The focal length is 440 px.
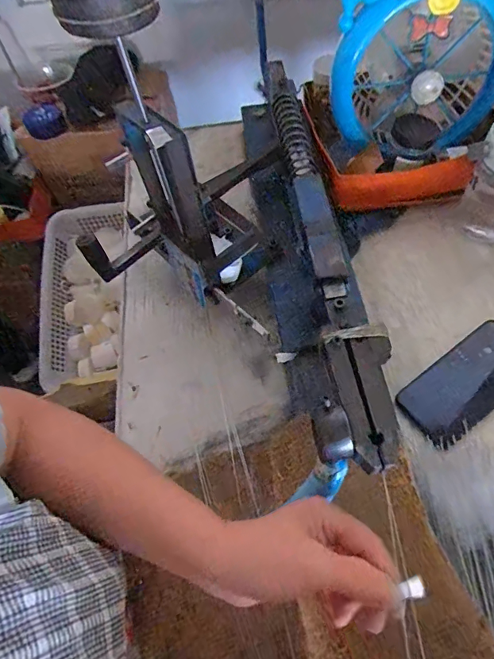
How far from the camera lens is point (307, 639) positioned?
35.7 centimetres

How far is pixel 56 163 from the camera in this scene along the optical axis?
2.972 feet

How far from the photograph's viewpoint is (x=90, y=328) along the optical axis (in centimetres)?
88.9

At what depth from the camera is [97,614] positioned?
0.270m

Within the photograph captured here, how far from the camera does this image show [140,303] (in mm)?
570

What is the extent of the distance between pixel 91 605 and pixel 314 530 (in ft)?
0.456

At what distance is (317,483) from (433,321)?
0.281 m

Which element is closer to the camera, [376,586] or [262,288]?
[376,586]

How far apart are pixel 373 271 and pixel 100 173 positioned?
2.150 ft

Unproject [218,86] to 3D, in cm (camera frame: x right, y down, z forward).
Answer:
(-6.4, -57.2, 103.2)

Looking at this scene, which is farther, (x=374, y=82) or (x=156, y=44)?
(x=156, y=44)

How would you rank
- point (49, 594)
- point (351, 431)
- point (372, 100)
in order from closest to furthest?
point (49, 594), point (351, 431), point (372, 100)

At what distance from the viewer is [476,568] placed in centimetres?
34.6

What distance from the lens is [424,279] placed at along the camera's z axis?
54.7 centimetres

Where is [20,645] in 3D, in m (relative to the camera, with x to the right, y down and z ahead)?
(-0.106, 0.150, 0.223)

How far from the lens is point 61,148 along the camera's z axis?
2.845 ft

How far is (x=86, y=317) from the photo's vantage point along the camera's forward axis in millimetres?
890

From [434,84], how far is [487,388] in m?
0.375

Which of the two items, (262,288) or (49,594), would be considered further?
(262,288)

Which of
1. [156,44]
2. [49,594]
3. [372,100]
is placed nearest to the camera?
[49,594]

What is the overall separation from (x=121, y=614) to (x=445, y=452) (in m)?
0.321

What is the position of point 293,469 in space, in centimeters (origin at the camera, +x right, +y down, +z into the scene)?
(4.6, 13.2, 41.5)

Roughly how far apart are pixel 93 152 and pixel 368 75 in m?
0.572
